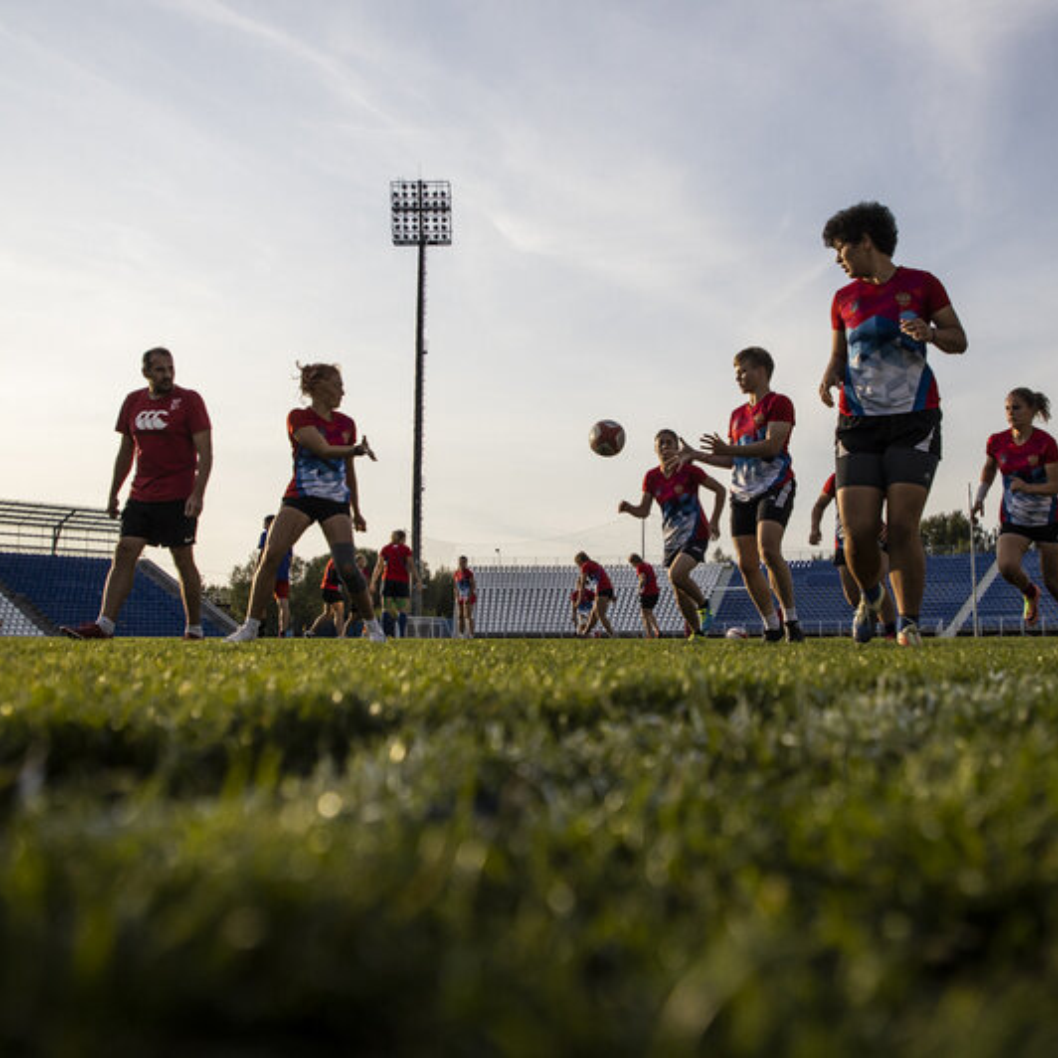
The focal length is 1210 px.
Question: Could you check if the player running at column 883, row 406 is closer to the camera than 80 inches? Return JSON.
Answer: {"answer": false}

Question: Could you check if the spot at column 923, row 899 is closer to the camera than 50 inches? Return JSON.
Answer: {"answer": false}

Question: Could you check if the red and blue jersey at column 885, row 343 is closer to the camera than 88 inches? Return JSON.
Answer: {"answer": false}

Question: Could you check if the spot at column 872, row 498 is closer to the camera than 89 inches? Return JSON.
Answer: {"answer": false}

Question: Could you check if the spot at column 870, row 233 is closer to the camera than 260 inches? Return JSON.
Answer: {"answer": true}

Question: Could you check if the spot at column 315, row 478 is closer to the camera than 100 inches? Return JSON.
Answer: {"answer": false}

